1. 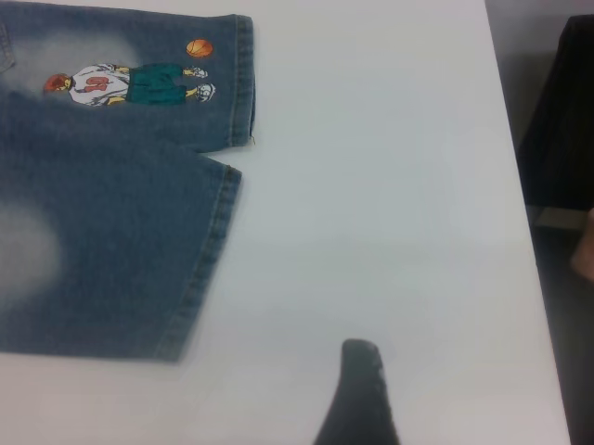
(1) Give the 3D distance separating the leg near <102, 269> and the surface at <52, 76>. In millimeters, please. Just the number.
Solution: 254
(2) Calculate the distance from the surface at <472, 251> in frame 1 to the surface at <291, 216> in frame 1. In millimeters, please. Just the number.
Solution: 153
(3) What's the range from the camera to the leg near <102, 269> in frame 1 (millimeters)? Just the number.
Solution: 459
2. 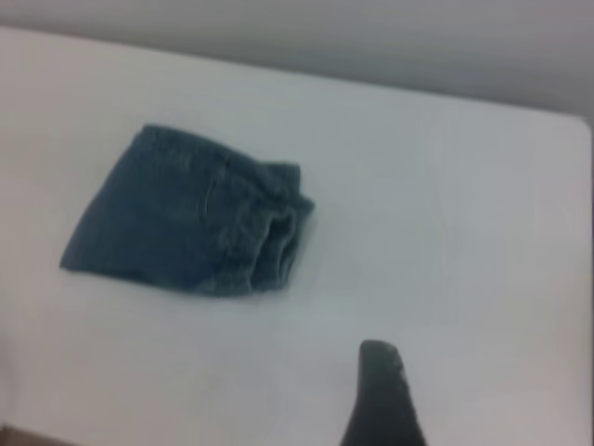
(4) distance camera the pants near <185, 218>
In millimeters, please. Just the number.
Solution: 652
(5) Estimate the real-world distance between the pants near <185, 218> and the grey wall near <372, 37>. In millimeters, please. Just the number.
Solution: 415
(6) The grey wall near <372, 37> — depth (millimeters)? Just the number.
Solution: 850
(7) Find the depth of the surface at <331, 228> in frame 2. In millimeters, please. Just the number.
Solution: 677
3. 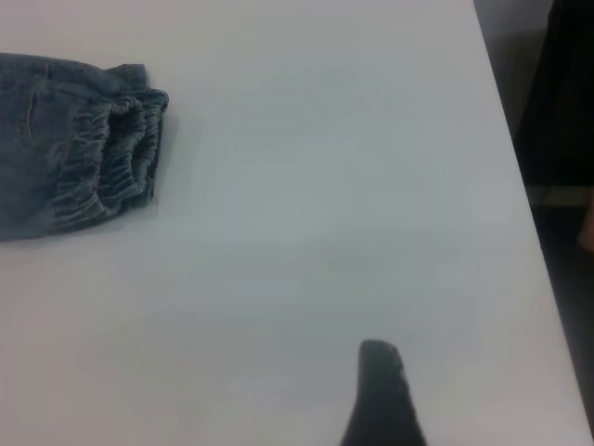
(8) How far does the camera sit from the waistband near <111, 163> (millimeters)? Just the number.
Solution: 462
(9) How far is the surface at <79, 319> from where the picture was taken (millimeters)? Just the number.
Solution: 445
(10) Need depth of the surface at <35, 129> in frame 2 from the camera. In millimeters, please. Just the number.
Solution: 786
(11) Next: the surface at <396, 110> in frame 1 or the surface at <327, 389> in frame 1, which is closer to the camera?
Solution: surface at <327, 389> in frame 1
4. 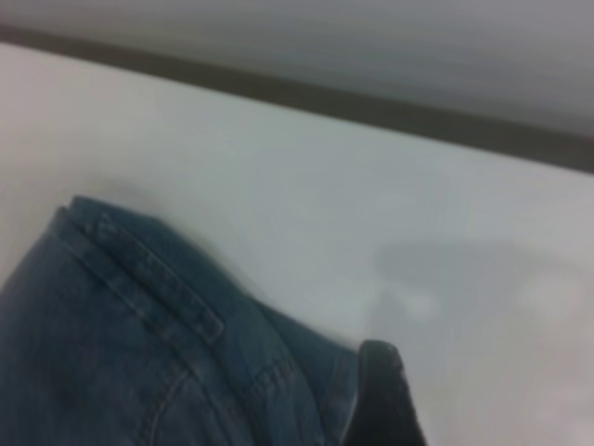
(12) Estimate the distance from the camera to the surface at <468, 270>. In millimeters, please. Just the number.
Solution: 396
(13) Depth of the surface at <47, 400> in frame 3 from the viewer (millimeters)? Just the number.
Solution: 414
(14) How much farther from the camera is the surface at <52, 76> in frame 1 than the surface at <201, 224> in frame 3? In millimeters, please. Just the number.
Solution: 107
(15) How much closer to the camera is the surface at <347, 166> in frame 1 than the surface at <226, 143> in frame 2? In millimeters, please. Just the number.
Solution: 256
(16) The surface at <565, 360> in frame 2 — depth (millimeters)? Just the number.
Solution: 578
